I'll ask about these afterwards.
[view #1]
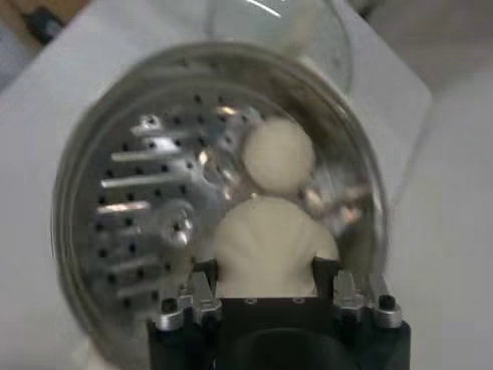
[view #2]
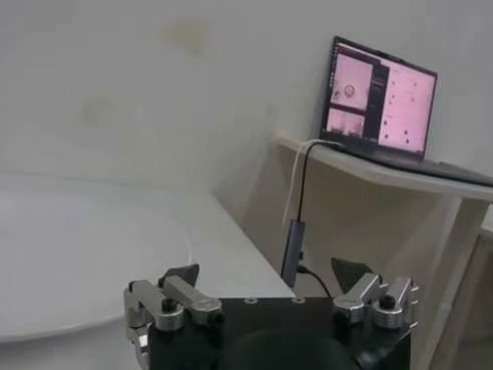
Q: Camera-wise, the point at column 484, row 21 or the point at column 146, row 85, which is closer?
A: The point at column 146, row 85
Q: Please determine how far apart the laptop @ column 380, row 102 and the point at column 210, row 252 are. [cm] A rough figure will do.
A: Roughly 62 centimeters
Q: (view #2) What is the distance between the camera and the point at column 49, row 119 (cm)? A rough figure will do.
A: Roughly 63 centimeters
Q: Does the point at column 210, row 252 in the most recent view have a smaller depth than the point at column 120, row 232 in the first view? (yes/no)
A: No
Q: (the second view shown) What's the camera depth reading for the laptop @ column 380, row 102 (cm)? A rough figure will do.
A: Roughly 84 centimeters
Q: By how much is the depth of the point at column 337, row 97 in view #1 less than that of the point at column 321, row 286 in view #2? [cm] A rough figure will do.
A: 60 centimeters
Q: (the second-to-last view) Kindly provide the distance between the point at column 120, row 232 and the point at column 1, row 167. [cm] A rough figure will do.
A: Roughly 21 centimeters
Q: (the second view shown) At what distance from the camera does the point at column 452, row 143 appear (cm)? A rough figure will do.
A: Roughly 101 centimeters
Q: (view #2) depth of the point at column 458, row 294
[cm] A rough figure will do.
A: Roughly 107 centimeters
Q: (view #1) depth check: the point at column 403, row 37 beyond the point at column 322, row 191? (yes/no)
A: Yes
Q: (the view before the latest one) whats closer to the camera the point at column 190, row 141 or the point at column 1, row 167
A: The point at column 190, row 141
